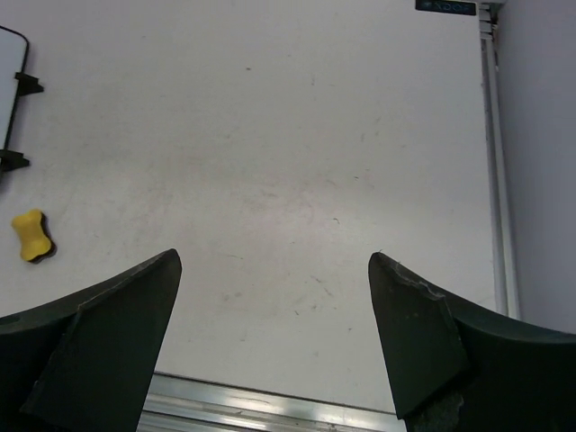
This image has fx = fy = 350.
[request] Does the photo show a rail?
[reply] yes
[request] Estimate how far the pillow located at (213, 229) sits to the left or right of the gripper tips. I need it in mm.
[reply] I don't see a pillow.
